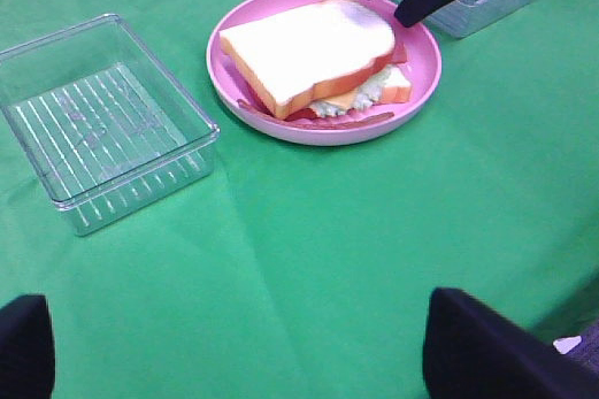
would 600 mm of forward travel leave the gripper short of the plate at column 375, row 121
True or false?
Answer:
false
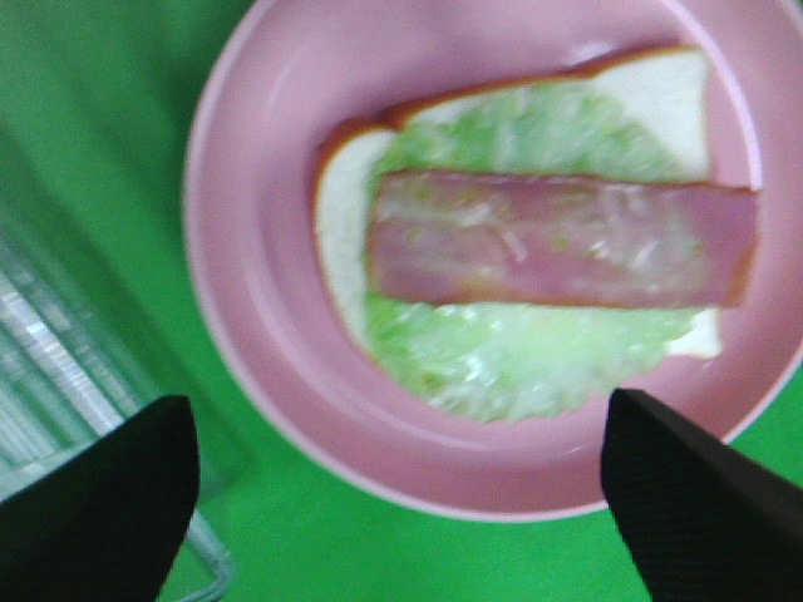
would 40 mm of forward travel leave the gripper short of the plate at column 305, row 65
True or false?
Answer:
true
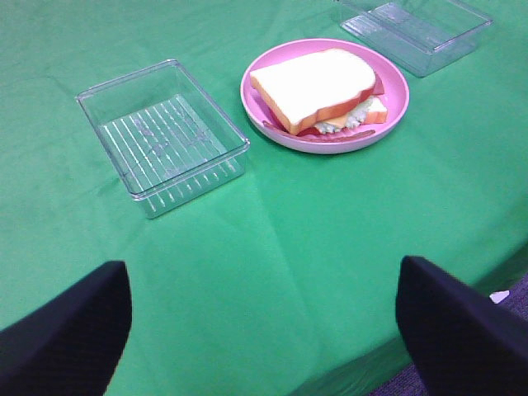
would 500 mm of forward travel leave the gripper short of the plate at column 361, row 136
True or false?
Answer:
false
